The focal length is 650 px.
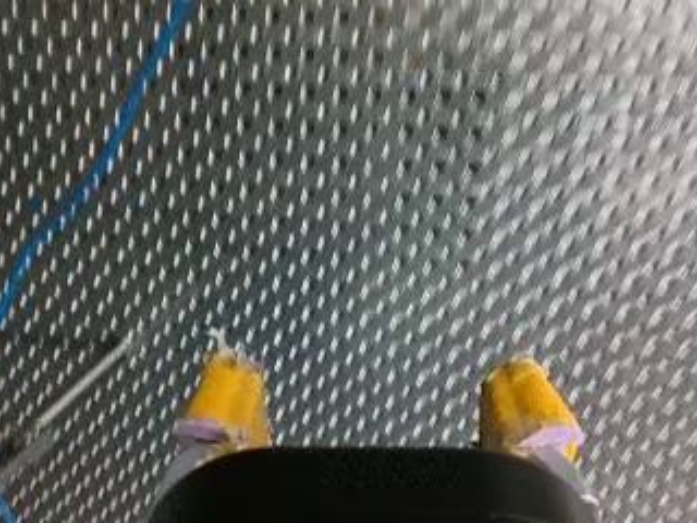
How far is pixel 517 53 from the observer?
0.362 metres

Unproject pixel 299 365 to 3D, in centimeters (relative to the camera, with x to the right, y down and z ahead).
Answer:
(-3.4, 7.2, 45.5)

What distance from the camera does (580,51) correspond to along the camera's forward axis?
355 millimetres

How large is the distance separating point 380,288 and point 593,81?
0.574ft

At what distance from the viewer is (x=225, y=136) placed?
0.410m

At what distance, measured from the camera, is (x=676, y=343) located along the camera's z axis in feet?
1.310

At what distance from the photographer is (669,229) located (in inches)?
14.86

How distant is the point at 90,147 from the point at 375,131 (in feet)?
0.609

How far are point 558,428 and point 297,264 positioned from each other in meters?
0.324

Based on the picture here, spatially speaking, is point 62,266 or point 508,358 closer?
point 508,358

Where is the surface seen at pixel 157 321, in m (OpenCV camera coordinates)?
(-0.134, 0.042, 0.466)

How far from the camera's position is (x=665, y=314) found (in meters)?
0.395

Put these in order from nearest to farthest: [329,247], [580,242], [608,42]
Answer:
1. [608,42]
2. [580,242]
3. [329,247]

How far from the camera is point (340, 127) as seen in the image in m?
0.396

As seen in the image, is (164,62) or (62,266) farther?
(62,266)

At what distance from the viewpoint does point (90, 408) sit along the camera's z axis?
503 mm

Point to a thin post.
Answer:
(75, 386)

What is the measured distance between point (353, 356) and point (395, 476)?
0.364 m
